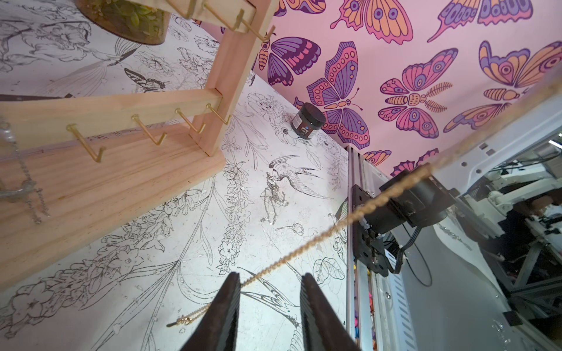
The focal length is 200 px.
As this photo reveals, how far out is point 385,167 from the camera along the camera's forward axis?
664 mm

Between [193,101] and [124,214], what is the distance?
0.119m

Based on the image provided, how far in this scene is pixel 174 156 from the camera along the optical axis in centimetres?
24.9

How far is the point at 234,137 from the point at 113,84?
0.186 m

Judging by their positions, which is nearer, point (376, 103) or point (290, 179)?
point (290, 179)

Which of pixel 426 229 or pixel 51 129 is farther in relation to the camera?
pixel 426 229

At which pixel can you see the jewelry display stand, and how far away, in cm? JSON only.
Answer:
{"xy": [91, 194], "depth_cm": 17.5}

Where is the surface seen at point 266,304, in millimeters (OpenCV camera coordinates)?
(-6, 134, 213)

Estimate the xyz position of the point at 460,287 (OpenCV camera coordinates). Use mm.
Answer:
(447, 255, 465)

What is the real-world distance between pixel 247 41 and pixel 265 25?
0.072 feet

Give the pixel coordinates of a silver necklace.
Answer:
(21, 192)

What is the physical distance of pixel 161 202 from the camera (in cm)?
21.6

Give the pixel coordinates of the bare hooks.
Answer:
(88, 148)

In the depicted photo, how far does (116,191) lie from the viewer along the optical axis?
18.8 cm

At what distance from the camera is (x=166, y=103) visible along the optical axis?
0.574 ft

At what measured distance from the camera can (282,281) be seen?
9.46 inches

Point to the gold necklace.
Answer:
(316, 240)

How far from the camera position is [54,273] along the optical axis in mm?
145

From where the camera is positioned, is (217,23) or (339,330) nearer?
(339,330)

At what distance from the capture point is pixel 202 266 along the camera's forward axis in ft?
0.661

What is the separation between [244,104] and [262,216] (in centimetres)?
26.9
